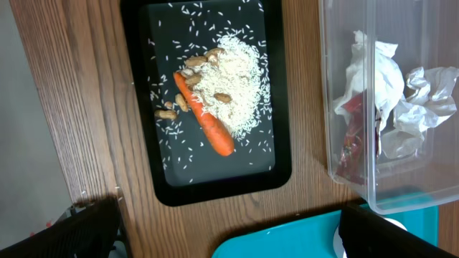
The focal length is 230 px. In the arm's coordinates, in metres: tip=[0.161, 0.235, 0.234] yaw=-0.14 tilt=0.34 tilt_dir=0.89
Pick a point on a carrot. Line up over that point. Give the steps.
Carrot: at (219, 137)
Spot straight below the gripper: (199, 126)
Gap right in the image ≈ 0.026 m
Gap up in the image ≈ -0.012 m
Image right, in the arm's axes = (cos(yaw), sin(yaw)) = (cos(-0.14), sin(-0.14)) = (0.990, -0.140)
Image up, in the arm's axes = (-sin(yaw), cos(yaw)) = (0.140, 0.990)
Move = gap right × image right + gap up × image up = 0.026 × (0.990, -0.140) + (-0.012) × (0.140, 0.990) = (0.024, -0.016) m
New position = tip + move = (0.161, 0.235) + (0.024, -0.016) = (0.185, 0.219) m
Distance to move = √(0.024² + (-0.016)²) = 0.029 m
Lined up already (within 0.02 m)? 0.029 ≥ 0.02, so no
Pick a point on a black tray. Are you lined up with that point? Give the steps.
Black tray: at (217, 176)
Spot straight below the gripper: (199, 126)
Gap right in the image ≈ 0.027 m
Gap up in the image ≈ -0.076 m
Image right, in the arm's axes = (cos(yaw), sin(yaw)) = (cos(-0.14), sin(-0.14)) = (0.990, -0.140)
Image up, in the arm's axes = (-sin(yaw), cos(yaw)) = (0.140, 0.990)
Move = gap right × image right + gap up × image up = 0.027 × (0.990, -0.140) + (-0.076) × (0.140, 0.990) = (0.016, -0.079) m
New position = tip + move = (0.161, 0.235) + (0.016, -0.079) = (0.177, 0.156) m
Distance to move = √(0.016² + (-0.079)²) = 0.081 m
Lined up (within 0.02 m)? 0.081 ≥ 0.02, so no
